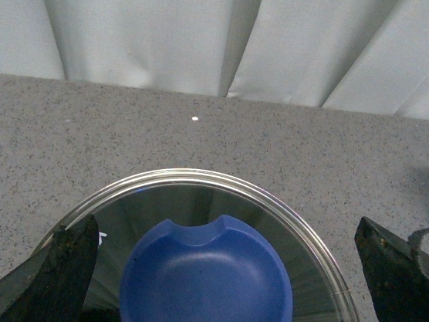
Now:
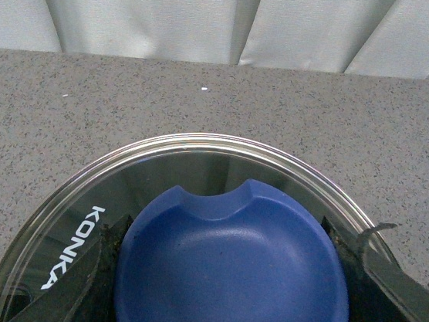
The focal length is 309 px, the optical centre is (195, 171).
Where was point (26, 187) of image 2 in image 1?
[30, 205]
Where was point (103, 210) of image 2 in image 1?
[105, 235]
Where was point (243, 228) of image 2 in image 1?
[219, 255]
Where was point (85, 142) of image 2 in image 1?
[85, 165]
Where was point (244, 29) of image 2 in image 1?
[232, 66]
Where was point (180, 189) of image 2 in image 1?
[170, 222]
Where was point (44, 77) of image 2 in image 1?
[48, 103]
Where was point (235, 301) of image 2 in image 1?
[211, 311]
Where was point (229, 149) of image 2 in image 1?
[213, 183]
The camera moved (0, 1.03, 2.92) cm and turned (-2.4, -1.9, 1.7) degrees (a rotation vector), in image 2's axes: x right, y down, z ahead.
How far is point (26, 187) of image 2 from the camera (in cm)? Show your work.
In image 1: (30, 205)
Lens distortion: small
Corrected for the turn = (30, 205) rotated by (2.4, 1.9, -1.7) degrees = (44, 196)
Disparity in x = 44 - 26 = 18 px
Pixels from centre = 44 - 195 = -151 px
Depth = (focal length * move right - pixels from centre * move ahead) / disparity = (309 * 0 - (-151) * 2.92) / 18 = (0 - (-440.92)) / 18 = 440.92 / 18 = 24.5 cm
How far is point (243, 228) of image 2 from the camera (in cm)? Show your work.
In image 1: (219, 255)
Lens distortion: small
Corrected for the turn = (219, 255) rotated by (2.4, 1.9, -1.7) degrees = (231, 241)
Disparity in y = 241 - 228 = 13 px
Pixels from centre = 241 - 171 = 70 px
Depth = (focal length * move down - pixels from centre * move ahead) / disparity = (309 * 1.03 - 70 * 2.92) / 13 = (318.27 - 204.4) / 13 = 113.87 / 13 = 8.8 cm
